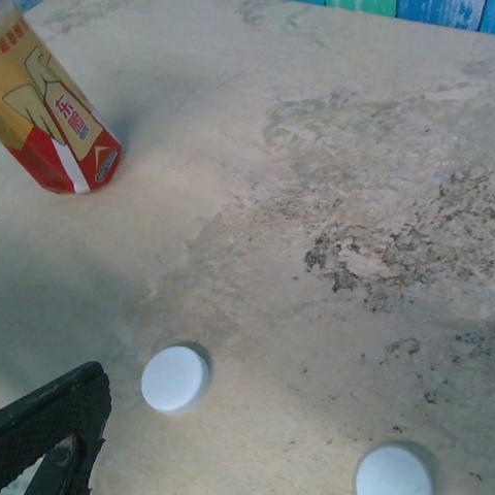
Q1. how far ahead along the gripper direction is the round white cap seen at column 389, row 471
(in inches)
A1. 2.3 in

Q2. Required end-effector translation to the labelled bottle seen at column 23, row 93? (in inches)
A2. left: 7.7 in, up: 1.5 in, forward: 8.7 in

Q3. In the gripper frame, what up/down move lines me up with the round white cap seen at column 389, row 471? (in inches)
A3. down: 4.9 in

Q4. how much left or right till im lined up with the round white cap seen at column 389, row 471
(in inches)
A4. right: 1.7 in

